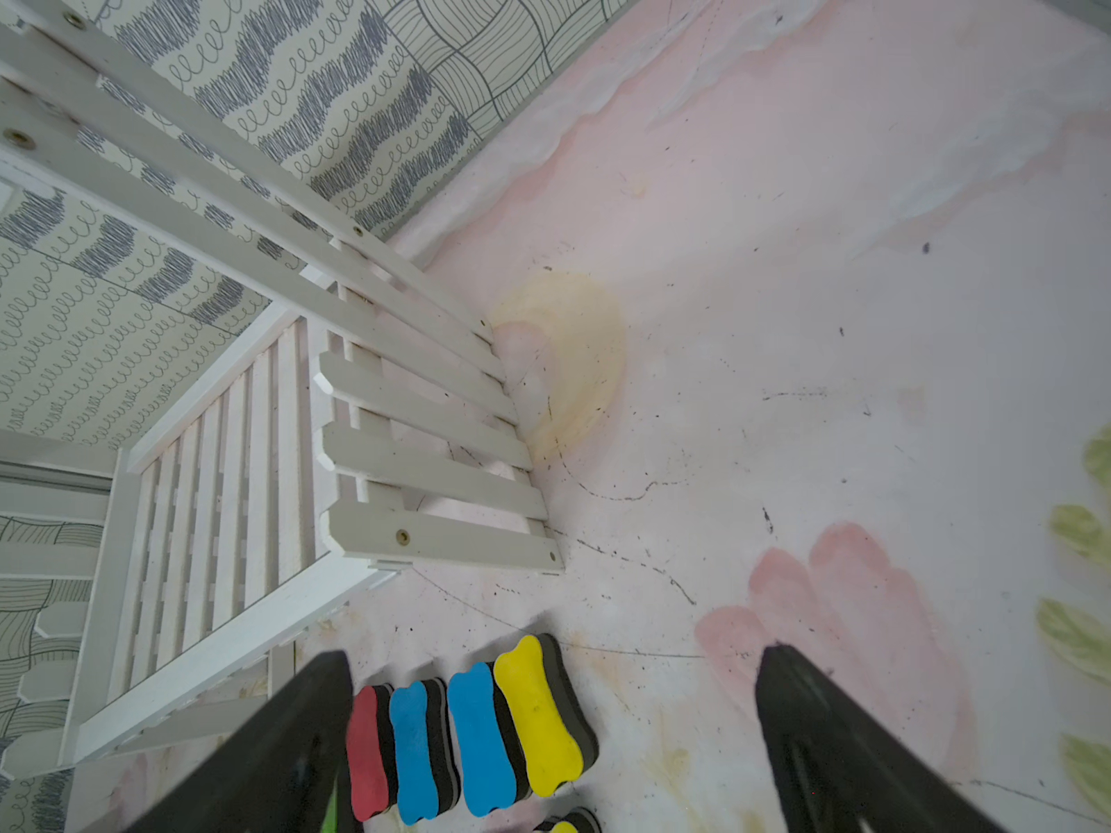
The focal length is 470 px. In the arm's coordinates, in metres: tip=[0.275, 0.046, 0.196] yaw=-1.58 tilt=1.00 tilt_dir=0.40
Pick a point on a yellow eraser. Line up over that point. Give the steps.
Yellow eraser: pixel (539, 715)
Where the gripper would land: (742, 651)
Gap right in the picture ≈ -0.110 m
Gap up in the picture ≈ -0.033 m
Picture right, in the arm's axes = (cos(yaw), sin(yaw)) = (cos(-1.58), sin(-1.58)) = (-0.009, -1.000)
Picture up, in the arm's axes = (-sin(yaw), cos(yaw)) = (1.000, -0.009)
Move = gap right × picture right + gap up × picture up = -0.110 × (-0.009, -1.000) + (-0.033) × (1.000, -0.009) = (-0.032, 0.110) m
Target = tip + move = (0.275, 0.046) + (-0.032, 0.110) = (0.243, 0.156) m
Length of the move = √((-0.032)² + 0.110²) = 0.115 m
Already lined up (within 0.02 m)? 0.115 ≥ 0.02, so no
